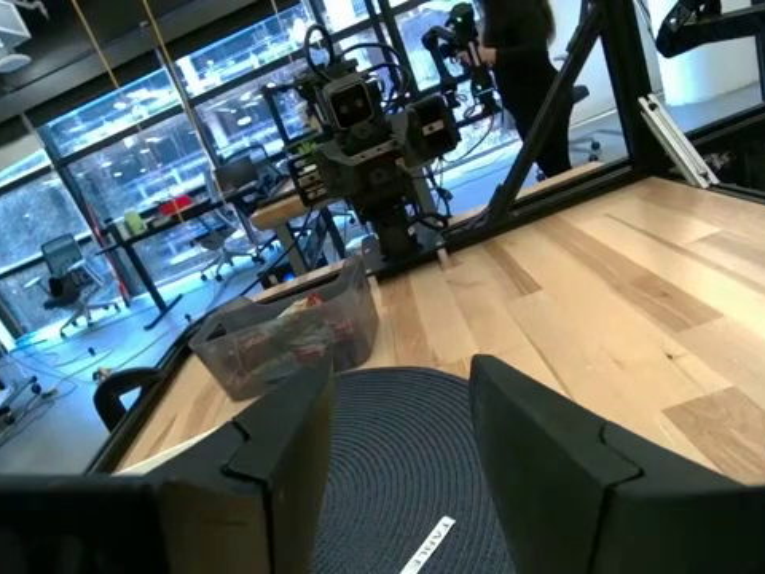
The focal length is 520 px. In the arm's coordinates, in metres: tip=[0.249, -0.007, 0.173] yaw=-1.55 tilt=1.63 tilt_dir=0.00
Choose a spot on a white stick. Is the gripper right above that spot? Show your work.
White stick: at (429, 542)
Spot straight below the gripper: below the picture
Gap right in the picture ≈ -0.039 m
Gap up in the picture ≈ 0.151 m
Picture right, in the arm's axes = (cos(yaw), sin(yaw)) = (cos(-1.55), sin(-1.55)) = (0.021, -1.000)
Picture up, in the arm's axes = (-sin(yaw), cos(yaw)) = (1.000, 0.021)
Move = gap right × picture right + gap up × picture up = -0.039 × (0.021, -1.000) + 0.151 × (1.000, 0.021) = (0.150, 0.042) m
New position = tip + move = (0.249, -0.007) + (0.150, 0.042) = (0.399, 0.035) m
Distance to move = √(0.150² + 0.042²) = 0.156 m
Lined up (within 0.02 m)? 0.156 ≥ 0.02, so no
